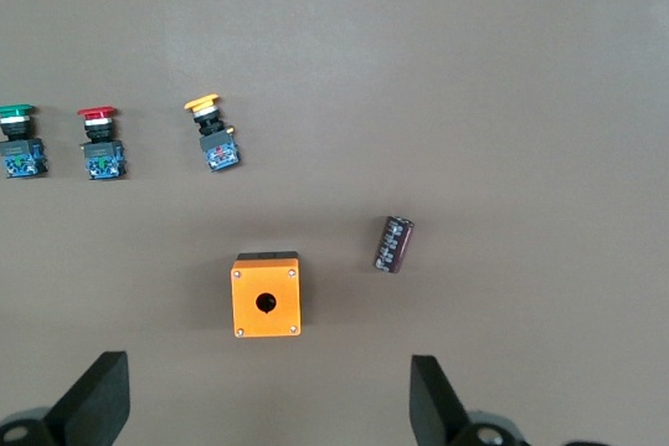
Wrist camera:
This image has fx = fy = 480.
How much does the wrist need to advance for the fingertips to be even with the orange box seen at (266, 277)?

0.343 meters

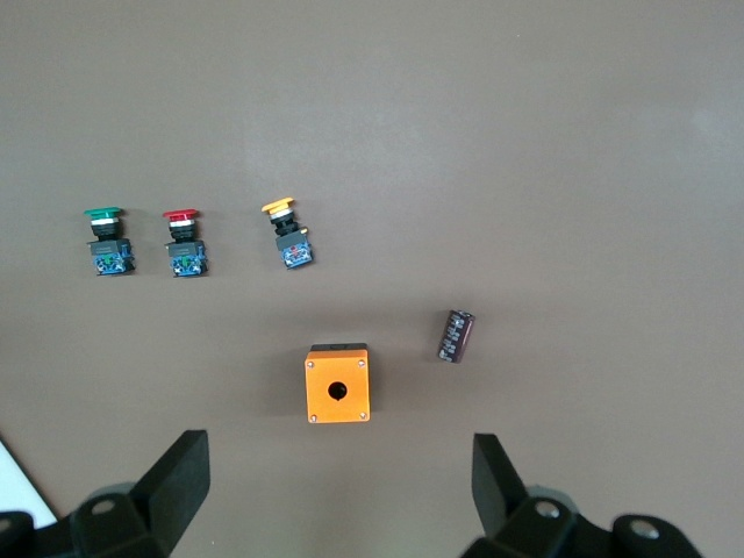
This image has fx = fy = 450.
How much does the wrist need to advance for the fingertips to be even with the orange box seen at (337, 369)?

0.346 meters

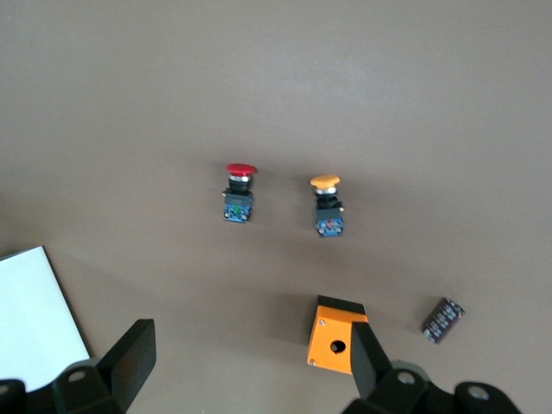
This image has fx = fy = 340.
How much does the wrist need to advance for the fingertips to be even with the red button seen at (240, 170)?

0.294 meters

